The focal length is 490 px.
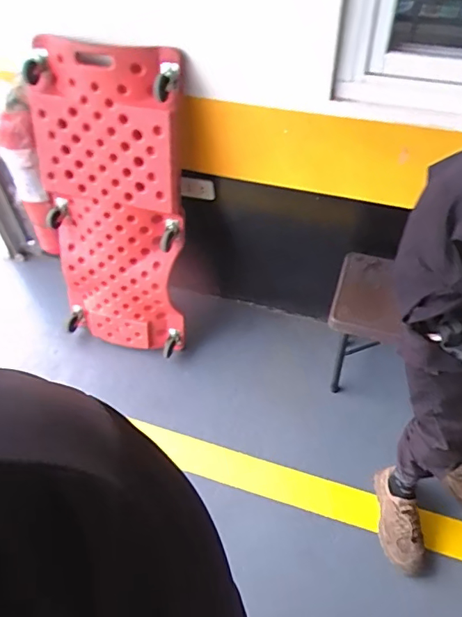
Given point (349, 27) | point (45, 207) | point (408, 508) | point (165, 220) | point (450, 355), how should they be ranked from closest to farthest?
point (450, 355), point (349, 27), point (408, 508), point (165, 220), point (45, 207)

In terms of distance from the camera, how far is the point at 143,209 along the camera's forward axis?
160.9 cm

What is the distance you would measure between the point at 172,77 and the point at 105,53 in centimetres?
21.8

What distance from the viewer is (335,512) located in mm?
1467

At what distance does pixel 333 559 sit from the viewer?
1.43 m

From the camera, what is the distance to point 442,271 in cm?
88.0

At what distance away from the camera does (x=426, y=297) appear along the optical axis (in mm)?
906

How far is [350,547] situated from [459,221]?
103.8 centimetres

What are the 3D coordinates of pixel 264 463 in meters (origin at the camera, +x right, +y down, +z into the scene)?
(0.108, 0.497, 1.582)

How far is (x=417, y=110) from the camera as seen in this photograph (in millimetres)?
1286

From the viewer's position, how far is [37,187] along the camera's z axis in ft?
5.87

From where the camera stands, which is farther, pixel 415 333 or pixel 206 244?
pixel 206 244

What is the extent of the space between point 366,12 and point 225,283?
1.12m

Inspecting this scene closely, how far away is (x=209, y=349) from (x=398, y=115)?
1.12 metres

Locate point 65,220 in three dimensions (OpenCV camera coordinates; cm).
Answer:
(-60.1, -31.9, 178.3)

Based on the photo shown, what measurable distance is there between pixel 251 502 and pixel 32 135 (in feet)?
4.55

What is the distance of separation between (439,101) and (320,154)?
33.5cm

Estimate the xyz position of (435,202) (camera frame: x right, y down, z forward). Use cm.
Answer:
(37.7, -19.5, 90.6)

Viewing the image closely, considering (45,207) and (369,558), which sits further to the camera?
(45,207)

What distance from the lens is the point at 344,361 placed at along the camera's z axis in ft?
5.79

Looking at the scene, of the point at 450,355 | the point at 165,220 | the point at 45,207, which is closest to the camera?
the point at 450,355

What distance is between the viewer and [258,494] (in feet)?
4.97

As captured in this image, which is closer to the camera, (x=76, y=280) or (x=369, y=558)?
(x=369, y=558)
